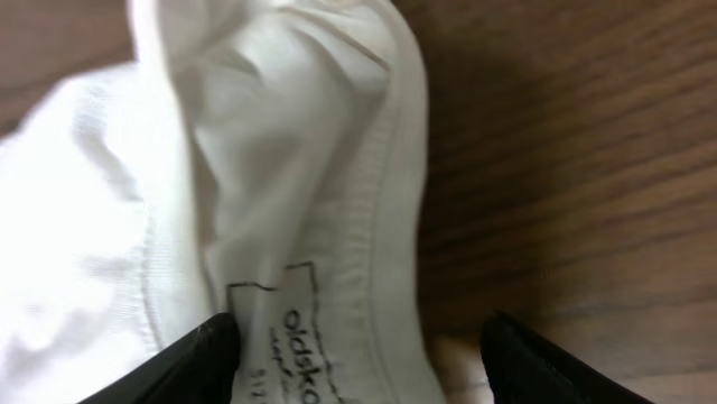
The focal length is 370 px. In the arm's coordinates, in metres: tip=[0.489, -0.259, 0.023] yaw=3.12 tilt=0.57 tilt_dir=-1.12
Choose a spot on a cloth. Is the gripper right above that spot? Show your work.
Cloth: pixel (213, 164)
Spot straight below the gripper: (358, 330)
Offset right in the image ≈ -0.044 m
Offset up in the image ≈ 0.045 m
Image right, in the arm's axes = (cos(yaw), sin(yaw)) = (cos(3.12), sin(3.12)) = (-1.000, 0.022)
Image up, in the arm's axes = (-sin(yaw), cos(yaw)) = (-0.022, -1.000)
Move = offset right * image right + offset up * image up = -0.044 * (-1.000, 0.022) + 0.045 * (-0.022, -1.000) = (0.043, -0.046) m
Goal = tip + move = (0.489, -0.259) + (0.043, -0.046) = (0.532, -0.305) m
Length of the move = sqrt(0.043^2 + (-0.046)^2) = 0.063 m
Lined up (within 0.02 m)? 0.063 >= 0.02, so no
